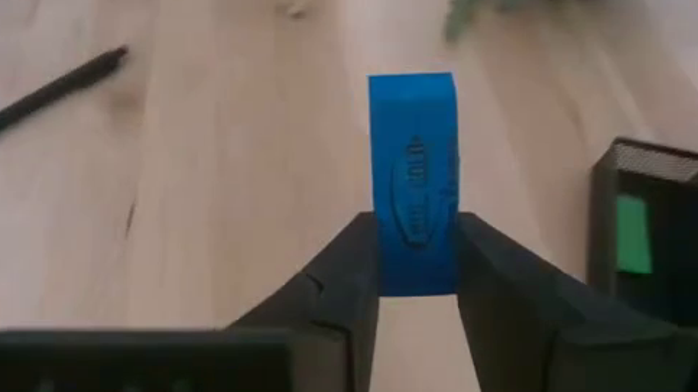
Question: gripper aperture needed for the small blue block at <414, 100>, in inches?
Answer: Roughly 0.7 inches.

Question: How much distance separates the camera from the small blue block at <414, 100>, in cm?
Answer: Roughly 10.0 centimetres.

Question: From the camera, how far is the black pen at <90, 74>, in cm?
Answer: Roughly 33.0 centimetres.

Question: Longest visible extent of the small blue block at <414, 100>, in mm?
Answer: Roughly 47 millimetres.

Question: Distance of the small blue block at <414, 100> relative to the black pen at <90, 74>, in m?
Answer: Roughly 0.314 metres.

